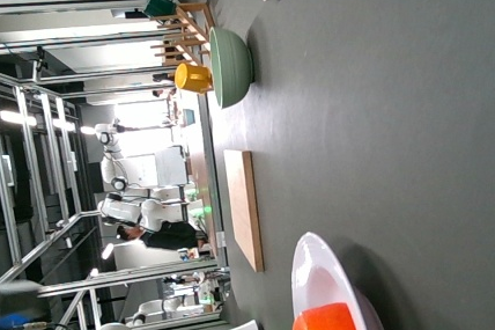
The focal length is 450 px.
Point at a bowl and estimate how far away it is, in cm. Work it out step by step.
Position in the image: (233, 67)
Edge pixels: (229, 31), (235, 103)
Span in the image = √((235 − 229)² + (103 − 31)²) = 72 px
Physical span ≈ 11.1 cm
Distance from the camera = focal length × physical span ÷ span in the image = 450 × 11.1 ÷ 72 = 69.4 cm
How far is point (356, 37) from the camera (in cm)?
32.6
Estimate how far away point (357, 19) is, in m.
0.320
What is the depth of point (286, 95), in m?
0.540
